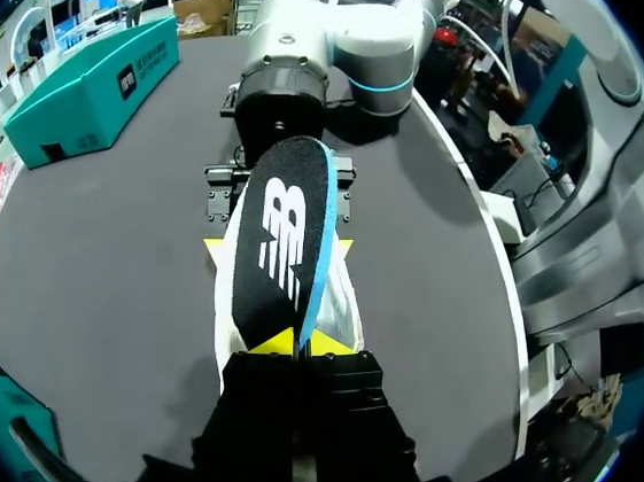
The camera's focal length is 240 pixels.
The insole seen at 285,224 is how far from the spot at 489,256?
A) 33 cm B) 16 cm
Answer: A
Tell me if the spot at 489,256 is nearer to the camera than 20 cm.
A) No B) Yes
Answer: A
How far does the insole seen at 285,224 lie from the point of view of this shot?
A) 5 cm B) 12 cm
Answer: B
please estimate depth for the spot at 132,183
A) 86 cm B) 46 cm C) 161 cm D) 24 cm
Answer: D
